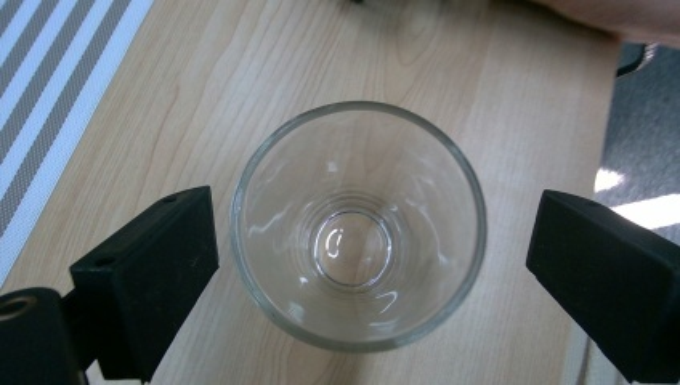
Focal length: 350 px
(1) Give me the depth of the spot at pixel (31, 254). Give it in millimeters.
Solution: 193 mm
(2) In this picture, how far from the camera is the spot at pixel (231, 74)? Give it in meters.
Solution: 0.217 m
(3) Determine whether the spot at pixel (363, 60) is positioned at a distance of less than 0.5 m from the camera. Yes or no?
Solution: yes
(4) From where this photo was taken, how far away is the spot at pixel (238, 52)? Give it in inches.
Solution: 8.7 in
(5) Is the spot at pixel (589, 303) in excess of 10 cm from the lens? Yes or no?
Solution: no
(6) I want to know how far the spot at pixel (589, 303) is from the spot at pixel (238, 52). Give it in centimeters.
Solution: 22.0 cm
